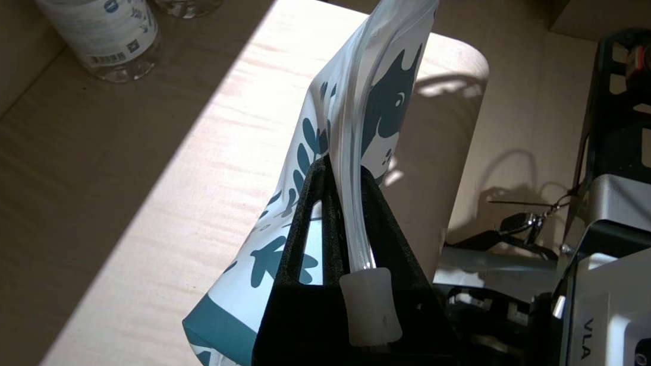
Prompt: Give the depth of the shelf at (102, 158) relative to the camera.
Response: 28.3 centimetres from the camera.

Prompt: For this image, determine the depth of the point at (228, 114).
Response: 30.5 centimetres, roughly.

Prompt: Need depth of the point at (101, 179) from the camera.
Response: I'd estimate 27.6 centimetres.

Prompt: Is the point at (38, 186) or the point at (260, 39) the nearer one?
Response: The point at (38, 186).

Prompt: How far does the point at (104, 250) sit from the shelf at (102, 158)?
Response: About 7.3 centimetres.

Prompt: The point at (101, 179) is how far from the point at (130, 83)?
Response: About 8.9 centimetres, straight-line.

Prompt: the depth at the point at (130, 83)?
Response: Somewhere near 31.4 centimetres.

Prompt: Tell me how far into the scene the point at (211, 245) sits, measured from the camera.
Response: I'd estimate 26.1 centimetres.

